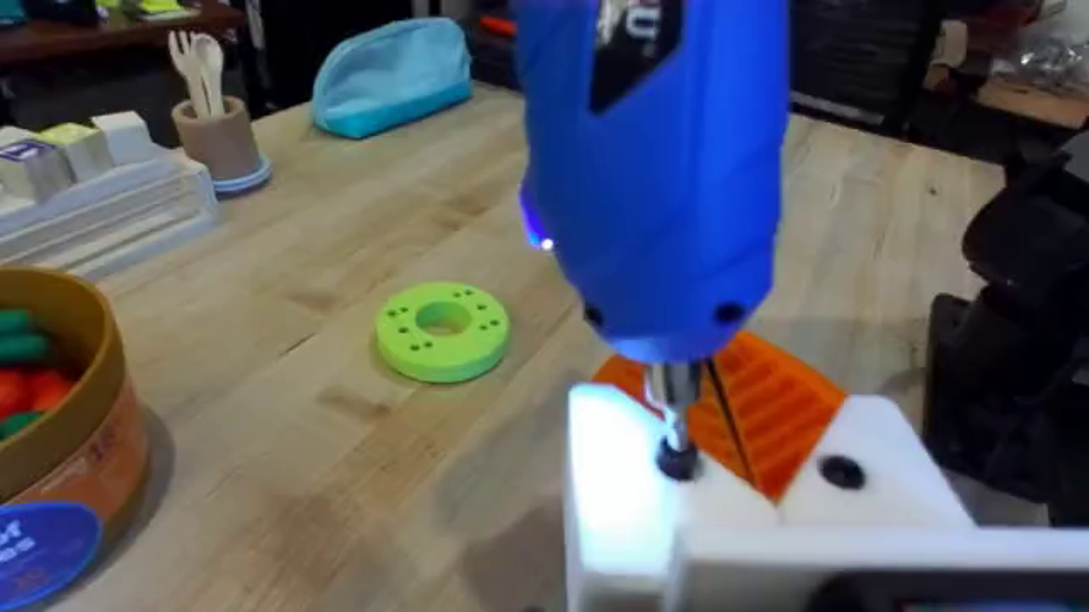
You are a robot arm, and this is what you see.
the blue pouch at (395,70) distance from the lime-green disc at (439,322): 39 cm
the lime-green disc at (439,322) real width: 9 cm
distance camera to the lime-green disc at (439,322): 43 cm
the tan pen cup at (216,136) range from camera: 53 cm
